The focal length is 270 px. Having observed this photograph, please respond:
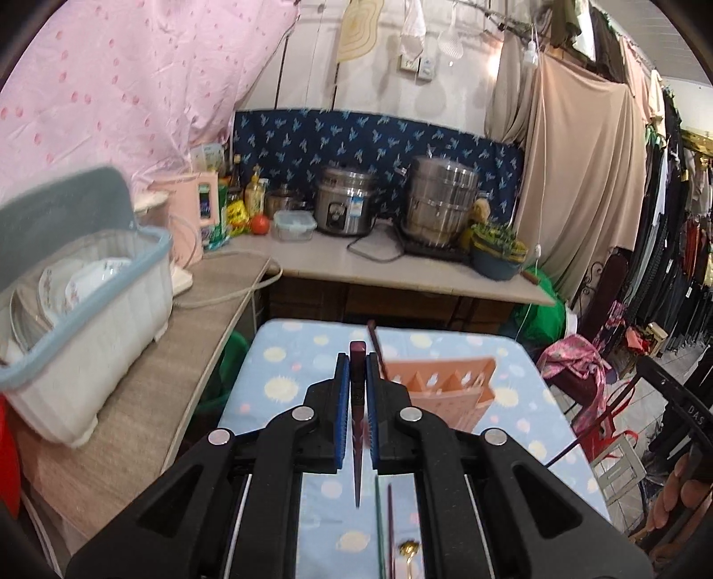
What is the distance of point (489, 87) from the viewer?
105.2 centimetres

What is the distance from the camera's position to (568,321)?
1055mm

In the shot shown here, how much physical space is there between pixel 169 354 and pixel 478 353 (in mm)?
662

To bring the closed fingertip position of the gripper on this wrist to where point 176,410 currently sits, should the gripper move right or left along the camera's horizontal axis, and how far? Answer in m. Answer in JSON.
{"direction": "left", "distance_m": 0.258}

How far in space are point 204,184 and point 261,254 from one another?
0.893ft

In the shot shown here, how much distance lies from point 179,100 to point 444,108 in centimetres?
120.1

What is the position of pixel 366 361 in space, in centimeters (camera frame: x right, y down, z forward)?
(0.4, 3.2, 11.7)

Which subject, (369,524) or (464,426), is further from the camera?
(464,426)

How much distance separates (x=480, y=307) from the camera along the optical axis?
39.87 inches

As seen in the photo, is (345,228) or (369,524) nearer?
(369,524)

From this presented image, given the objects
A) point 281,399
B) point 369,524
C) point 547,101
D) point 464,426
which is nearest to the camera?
point 369,524

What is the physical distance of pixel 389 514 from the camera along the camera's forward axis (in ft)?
0.91

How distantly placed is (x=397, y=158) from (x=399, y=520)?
1.29 metres

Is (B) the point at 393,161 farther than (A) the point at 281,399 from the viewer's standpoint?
Yes

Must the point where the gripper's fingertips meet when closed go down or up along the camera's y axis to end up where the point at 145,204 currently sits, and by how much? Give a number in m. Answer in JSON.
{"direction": "up", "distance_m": 0.209}

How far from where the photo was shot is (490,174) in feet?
3.81

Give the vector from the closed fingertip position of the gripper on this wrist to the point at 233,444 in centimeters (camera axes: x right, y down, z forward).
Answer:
(-3.3, 0.7, -7.2)

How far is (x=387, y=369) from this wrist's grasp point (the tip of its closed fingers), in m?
0.25

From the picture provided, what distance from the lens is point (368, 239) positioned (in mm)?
1095

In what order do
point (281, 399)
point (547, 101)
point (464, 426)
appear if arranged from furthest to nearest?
1. point (547, 101)
2. point (281, 399)
3. point (464, 426)

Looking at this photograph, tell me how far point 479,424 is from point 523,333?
0.84 metres

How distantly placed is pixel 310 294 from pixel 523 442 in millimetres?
797

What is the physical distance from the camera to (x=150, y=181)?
59.1cm

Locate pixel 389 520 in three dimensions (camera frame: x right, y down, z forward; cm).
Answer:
(4.4, 31.4, 27.0)

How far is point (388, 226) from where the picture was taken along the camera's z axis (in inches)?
51.67

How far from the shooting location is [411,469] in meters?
0.06

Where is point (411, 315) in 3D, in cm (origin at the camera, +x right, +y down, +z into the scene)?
(20.0, 9.8, 100.5)
